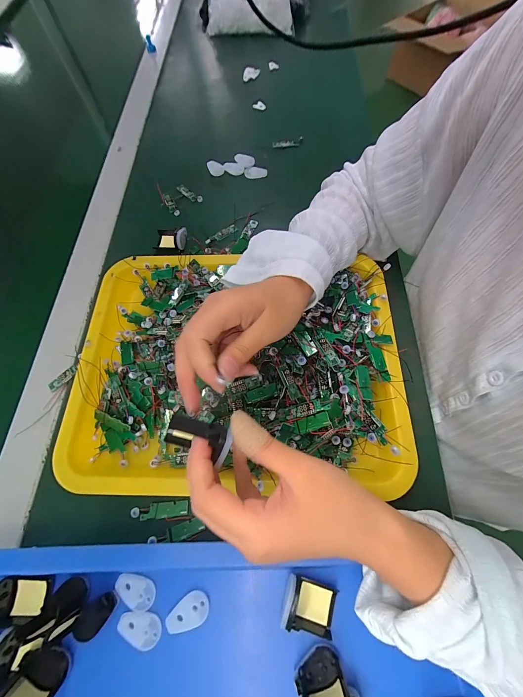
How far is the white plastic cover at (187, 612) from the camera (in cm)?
22.4
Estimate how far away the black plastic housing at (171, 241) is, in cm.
38.0
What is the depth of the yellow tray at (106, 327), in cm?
28.9
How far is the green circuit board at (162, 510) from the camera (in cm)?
25.7
